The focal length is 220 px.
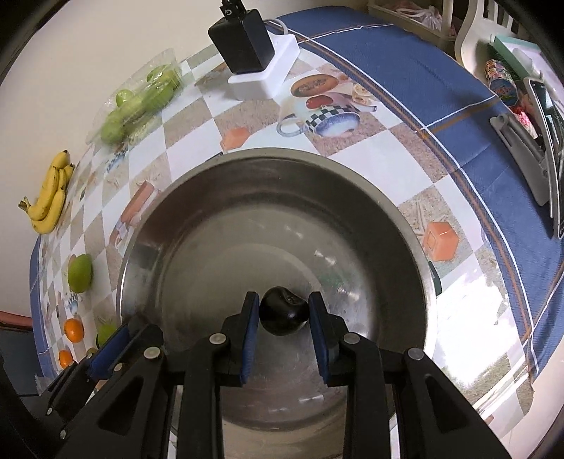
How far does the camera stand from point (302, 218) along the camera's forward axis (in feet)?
0.494

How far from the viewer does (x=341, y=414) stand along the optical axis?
0.111 metres

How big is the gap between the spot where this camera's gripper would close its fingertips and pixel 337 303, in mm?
37

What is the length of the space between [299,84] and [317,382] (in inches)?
10.82

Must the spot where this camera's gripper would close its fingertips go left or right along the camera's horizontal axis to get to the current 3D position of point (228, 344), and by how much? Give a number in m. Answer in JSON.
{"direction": "left", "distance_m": 0.021}

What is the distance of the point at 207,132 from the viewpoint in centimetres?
20.1

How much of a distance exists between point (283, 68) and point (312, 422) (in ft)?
1.093

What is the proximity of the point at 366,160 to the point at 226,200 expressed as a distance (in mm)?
114

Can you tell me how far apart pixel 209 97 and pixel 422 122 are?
0.803ft

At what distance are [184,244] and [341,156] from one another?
0.148 m

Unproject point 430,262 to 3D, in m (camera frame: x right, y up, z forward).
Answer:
(0.103, -0.014, 0.123)

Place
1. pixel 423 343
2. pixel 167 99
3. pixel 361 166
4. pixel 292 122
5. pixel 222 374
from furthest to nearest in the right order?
pixel 167 99, pixel 292 122, pixel 361 166, pixel 423 343, pixel 222 374

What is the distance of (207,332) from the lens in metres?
0.153

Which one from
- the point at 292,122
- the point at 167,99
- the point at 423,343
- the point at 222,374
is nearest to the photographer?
the point at 222,374

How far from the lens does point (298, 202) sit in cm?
15.0

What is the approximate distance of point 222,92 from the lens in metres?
0.214

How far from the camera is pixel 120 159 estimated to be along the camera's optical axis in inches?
9.48

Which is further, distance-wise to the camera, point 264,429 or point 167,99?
point 167,99

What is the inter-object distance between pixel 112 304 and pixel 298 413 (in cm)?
22.7

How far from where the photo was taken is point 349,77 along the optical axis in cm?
17.5

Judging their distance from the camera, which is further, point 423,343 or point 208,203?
point 208,203

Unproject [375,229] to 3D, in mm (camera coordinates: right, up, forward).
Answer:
(56, 8, 119)

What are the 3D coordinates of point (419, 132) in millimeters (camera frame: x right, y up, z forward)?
(122, 98, 144)

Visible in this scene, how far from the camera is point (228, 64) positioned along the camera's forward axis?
15.9cm

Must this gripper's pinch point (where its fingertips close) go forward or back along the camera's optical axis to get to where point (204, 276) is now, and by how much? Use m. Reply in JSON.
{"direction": "forward", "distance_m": 0.034}

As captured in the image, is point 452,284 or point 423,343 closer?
point 423,343

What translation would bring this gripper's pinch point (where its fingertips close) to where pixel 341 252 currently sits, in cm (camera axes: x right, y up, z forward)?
(3.9, 3.0, 1.1)
